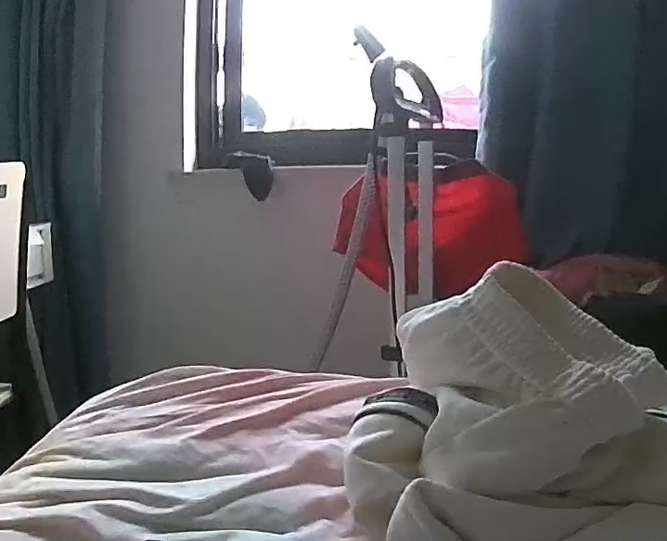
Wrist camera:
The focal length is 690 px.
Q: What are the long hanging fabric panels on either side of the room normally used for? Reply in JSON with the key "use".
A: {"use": "covering a window to block light and give privacy"}
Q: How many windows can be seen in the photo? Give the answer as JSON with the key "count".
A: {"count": 1}
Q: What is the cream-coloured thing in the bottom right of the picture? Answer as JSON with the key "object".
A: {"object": "a piece of clothing with a gathered elastic band"}
Q: how far between pixel (595, 56) and pixel (193, 347)
Measure in metres. Digits only.
A: 1.32
Q: Measure pixel (142, 382) to pixel (36, 202), straight line. Measure in metres. Digits only.
A: 1.31
Q: How far apart are the bed at (211, 460) and pixel (139, 269) in real space, point to point in metres? Digits only.
A: 1.46
Q: How far does the camera sit from the bed at (211, 460) in metres? Digits only.
A: 0.58
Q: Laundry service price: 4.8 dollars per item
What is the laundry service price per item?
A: 4.8 dollars
